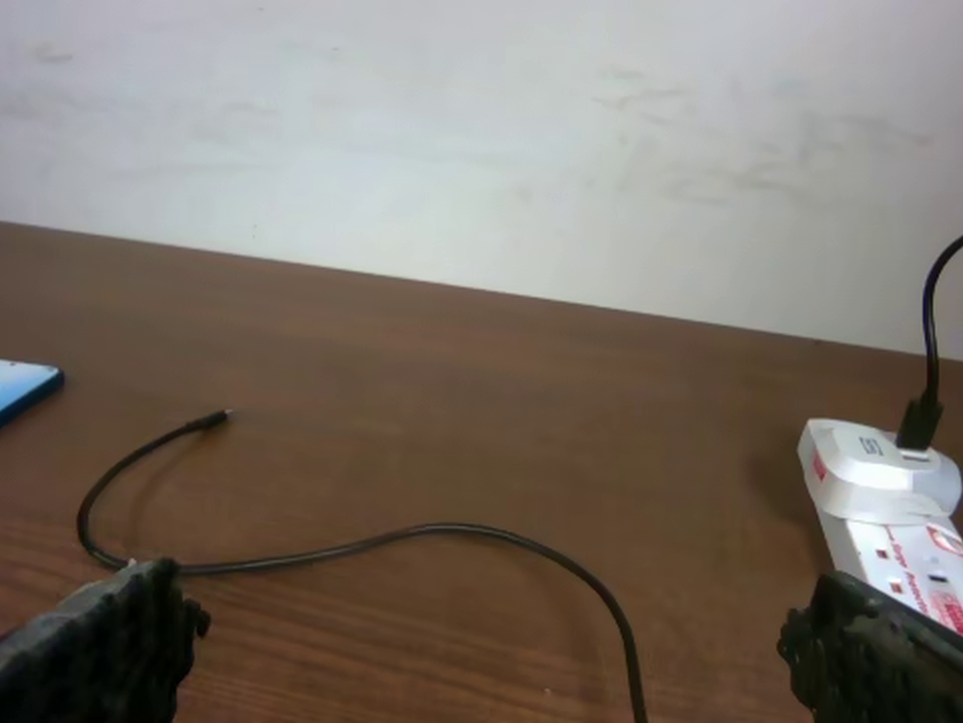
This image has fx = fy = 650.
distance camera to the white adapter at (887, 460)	34 centimeters
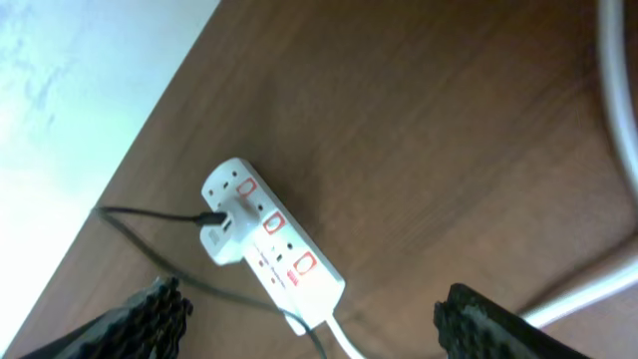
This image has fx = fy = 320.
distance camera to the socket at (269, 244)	34 centimeters
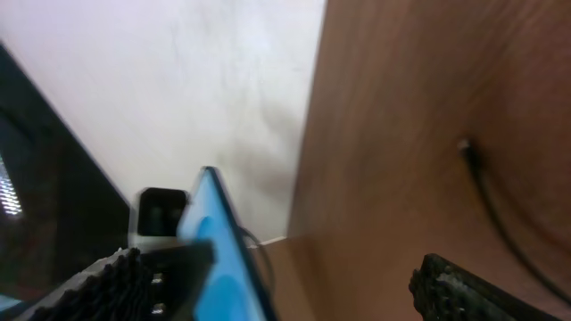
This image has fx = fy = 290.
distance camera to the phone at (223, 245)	18 centimeters
